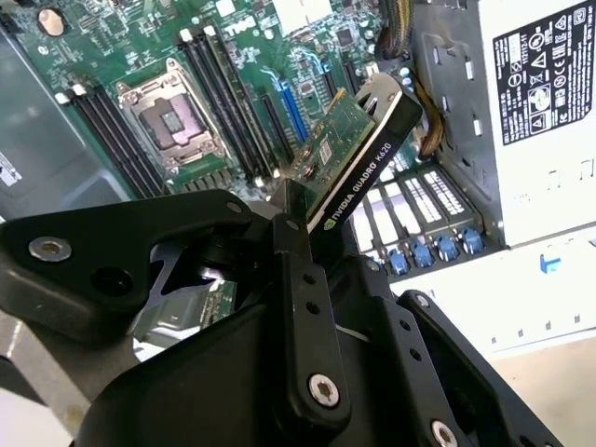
Prompt: Give the depth of point (165, 257) relative to the camera. Reply in plain English.
Response: Along the camera's viewing axis, point (165, 257) is 9.1 centimeters out.

Prompt: Could you estimate how far point (246, 378) is from the camera? Reply in plain English.
Response: Point (246, 378) appears at a camera distance of 6.7 centimeters.

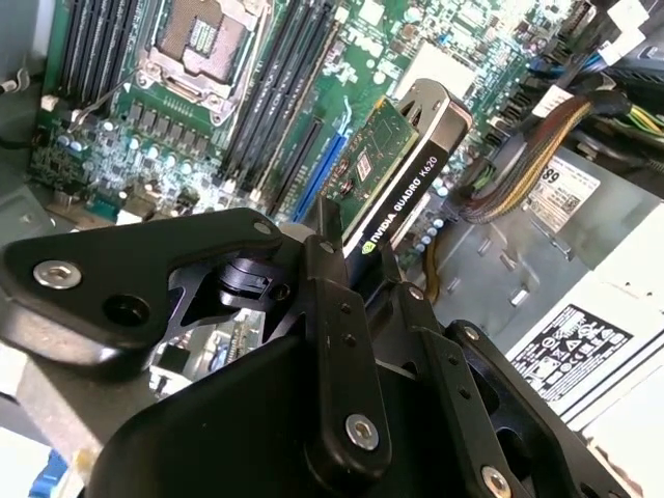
Prompt: Give the depth of point (357, 324) relative to the camera. Reply in plain English.
Response: Along the camera's viewing axis, point (357, 324) is 8.9 centimeters out.

Prompt: Could you estimate how far point (155, 282) is from the camera? Reply in plain English.
Response: Point (155, 282) appears at a camera distance of 7.4 centimeters.

